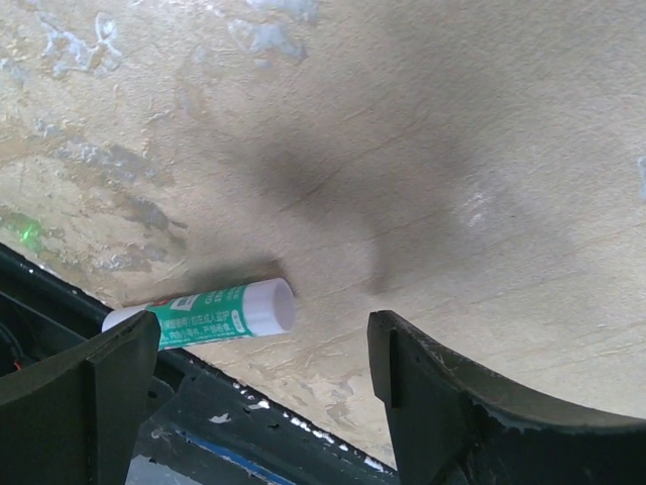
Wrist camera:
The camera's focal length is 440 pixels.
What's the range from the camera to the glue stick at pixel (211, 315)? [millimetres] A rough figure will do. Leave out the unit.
155

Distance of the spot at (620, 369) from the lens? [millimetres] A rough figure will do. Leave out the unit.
167

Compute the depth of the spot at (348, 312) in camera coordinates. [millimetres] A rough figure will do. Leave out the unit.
167

